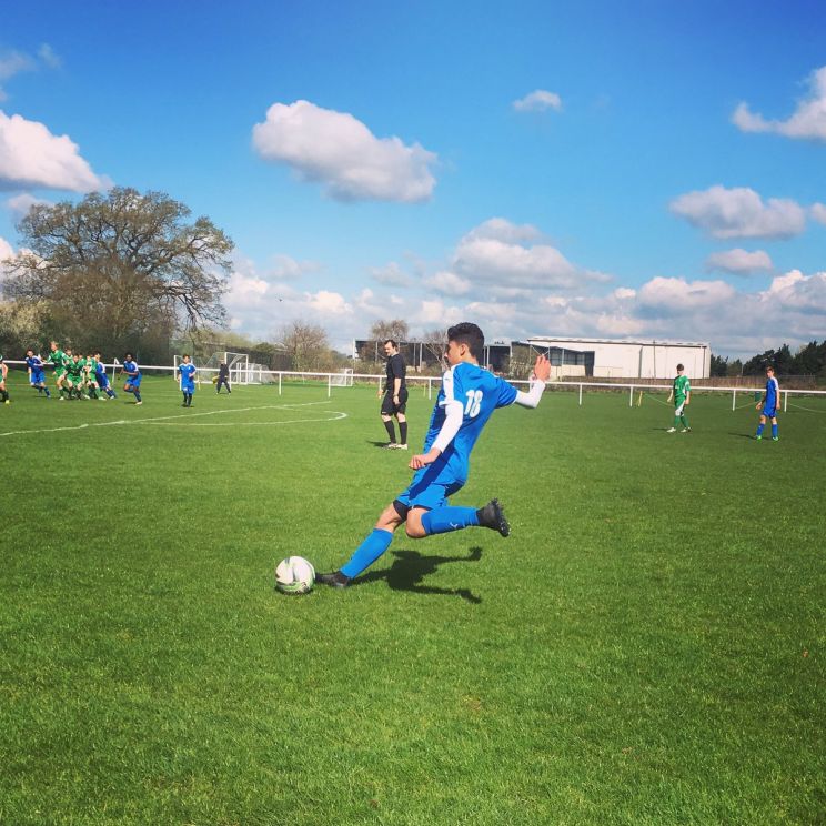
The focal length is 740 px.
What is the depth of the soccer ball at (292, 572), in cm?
537.9
